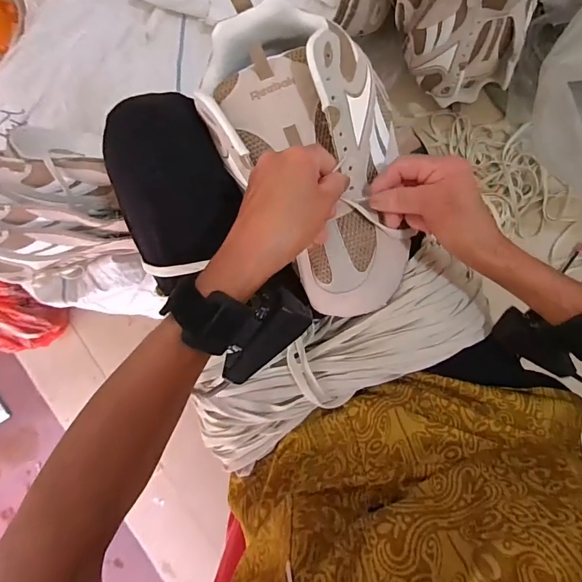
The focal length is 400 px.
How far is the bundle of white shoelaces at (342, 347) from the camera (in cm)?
36.8
